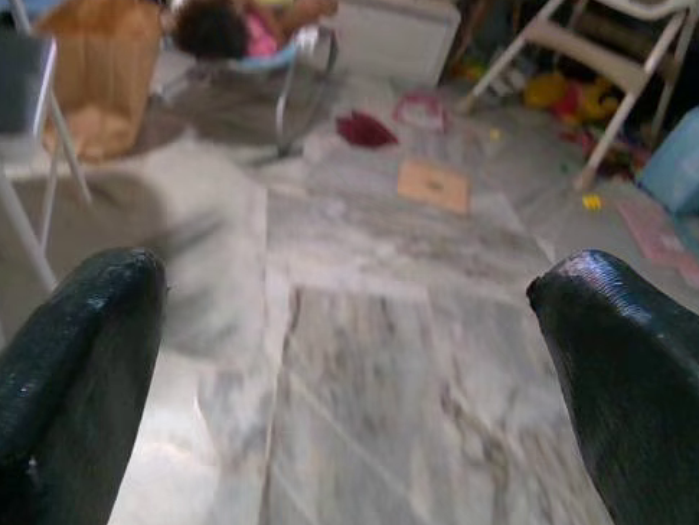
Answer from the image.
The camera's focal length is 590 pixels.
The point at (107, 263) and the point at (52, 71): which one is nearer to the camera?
The point at (107, 263) is closest.
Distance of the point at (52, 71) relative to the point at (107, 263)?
Straight line: 1037 mm.
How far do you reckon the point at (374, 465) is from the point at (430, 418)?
Looks like 161 mm.
